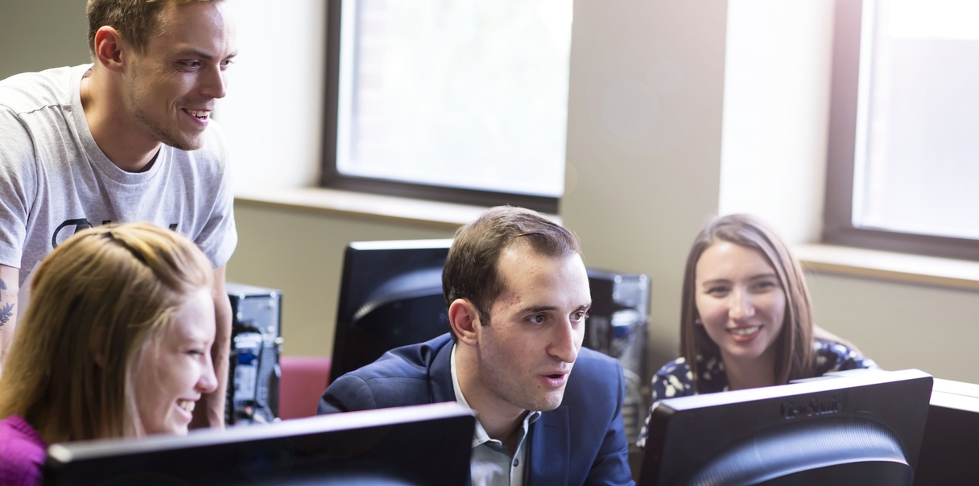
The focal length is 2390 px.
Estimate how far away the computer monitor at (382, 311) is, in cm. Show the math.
Endpoints: (353, 242), (353, 370)
True size ≈ 14.9 cm
Apparent size = 370 - 242 = 128 px
Depth = focal length × true size / apparent size = 2390 × 14.9 / 128 = 278.2 cm
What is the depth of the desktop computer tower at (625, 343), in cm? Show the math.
Endpoints: (636, 273), (629, 442)
True size ≈ 24.2 cm
Apparent size = √((636 - 629)² + (442 - 273)²) = 169 px
Depth = focal length × true size / apparent size = 2390 × 24.2 / 169 = 342.2 cm
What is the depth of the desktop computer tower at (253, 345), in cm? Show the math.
Endpoints: (254, 286), (253, 423)
True size ≈ 18.1 cm
Apparent size = √((254 - 253)² + (423 - 286)²) = 137 px
Depth = focal length × true size / apparent size = 2390 × 18.1 / 137 = 315.8 cm
